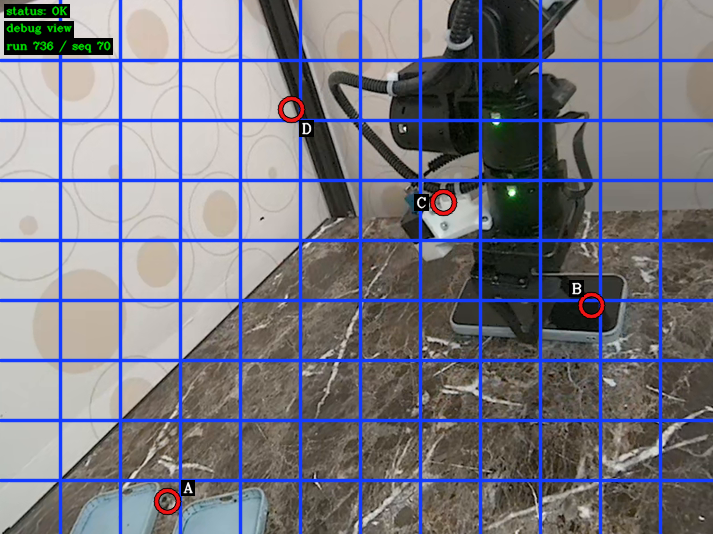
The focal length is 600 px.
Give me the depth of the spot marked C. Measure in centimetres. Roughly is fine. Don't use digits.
fifty-three centimetres
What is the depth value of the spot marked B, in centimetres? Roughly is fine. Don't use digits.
fifty-three centimetres
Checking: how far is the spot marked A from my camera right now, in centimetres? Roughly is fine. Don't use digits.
fifty-two centimetres
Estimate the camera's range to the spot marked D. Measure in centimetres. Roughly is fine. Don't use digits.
eighty-eight centimetres
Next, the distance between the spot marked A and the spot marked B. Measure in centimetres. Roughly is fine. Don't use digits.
forty centimetres
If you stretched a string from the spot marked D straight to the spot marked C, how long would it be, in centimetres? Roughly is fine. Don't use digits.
forty-two centimetres
